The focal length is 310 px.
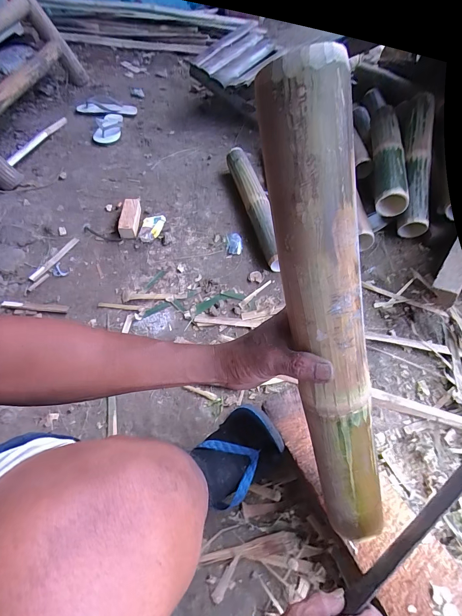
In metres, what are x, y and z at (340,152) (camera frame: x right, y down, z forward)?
(0.078, -0.111, 0.223)

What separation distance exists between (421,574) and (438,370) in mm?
386

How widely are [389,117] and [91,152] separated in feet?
3.83

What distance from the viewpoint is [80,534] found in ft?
0.41

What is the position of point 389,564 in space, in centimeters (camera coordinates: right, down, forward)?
(16.1, 26.2, 32.1)

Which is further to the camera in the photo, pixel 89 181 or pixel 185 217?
pixel 89 181

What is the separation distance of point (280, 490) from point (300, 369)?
357 millimetres

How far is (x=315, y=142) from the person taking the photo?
0.716 ft

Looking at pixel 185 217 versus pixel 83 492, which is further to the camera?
pixel 185 217

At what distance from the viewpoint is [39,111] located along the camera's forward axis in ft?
5.03

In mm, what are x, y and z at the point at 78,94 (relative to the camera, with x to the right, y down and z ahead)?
(-840, -1178, 1730)

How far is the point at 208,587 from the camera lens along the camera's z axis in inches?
18.09

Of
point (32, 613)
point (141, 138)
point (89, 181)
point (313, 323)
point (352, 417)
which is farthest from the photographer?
point (141, 138)

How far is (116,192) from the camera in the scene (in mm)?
1131

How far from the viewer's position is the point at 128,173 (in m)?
1.22

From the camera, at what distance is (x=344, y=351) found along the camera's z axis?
275mm

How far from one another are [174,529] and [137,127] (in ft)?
6.10

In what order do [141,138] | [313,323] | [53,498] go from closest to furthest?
[53,498] → [313,323] → [141,138]

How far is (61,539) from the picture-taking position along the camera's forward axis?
0.399ft

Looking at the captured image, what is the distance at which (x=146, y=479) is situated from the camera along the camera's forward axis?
145 millimetres

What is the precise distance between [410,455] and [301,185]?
0.54 meters

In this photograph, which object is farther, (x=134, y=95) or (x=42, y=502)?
(x=134, y=95)

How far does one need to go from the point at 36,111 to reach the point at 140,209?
3.425ft
